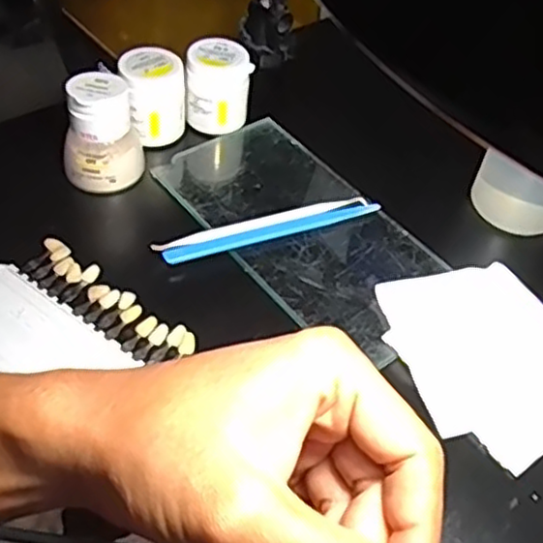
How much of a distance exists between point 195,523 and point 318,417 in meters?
0.052

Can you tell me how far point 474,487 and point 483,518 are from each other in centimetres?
1.4

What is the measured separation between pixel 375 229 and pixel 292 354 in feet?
0.729

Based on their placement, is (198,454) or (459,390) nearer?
(198,454)

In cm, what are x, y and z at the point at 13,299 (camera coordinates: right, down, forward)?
(-13.8, 1.5, 37.6)

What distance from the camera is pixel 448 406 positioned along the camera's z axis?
363mm

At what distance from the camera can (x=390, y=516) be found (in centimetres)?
22.3

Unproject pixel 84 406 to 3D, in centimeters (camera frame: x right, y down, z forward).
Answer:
(-5.9, 4.2, 22.5)

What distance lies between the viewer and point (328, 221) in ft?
1.431

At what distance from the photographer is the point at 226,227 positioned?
417 mm

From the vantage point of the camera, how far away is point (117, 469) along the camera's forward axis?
0.702ft

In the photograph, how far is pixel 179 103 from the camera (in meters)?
0.463

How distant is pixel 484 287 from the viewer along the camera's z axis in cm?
40.5

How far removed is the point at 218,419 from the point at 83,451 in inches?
1.72

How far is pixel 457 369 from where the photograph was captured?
37.6cm

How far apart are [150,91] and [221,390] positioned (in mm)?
283

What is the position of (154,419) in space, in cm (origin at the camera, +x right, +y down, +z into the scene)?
(-3.6, 4.5, 21.6)

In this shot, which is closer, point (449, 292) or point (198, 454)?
point (198, 454)

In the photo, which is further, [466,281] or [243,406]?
[466,281]

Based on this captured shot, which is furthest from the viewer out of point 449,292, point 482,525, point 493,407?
point 449,292

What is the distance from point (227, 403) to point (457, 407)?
0.183 metres

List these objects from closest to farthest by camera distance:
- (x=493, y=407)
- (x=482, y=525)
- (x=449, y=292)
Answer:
(x=482, y=525) < (x=493, y=407) < (x=449, y=292)

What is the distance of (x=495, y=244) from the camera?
0.477 metres
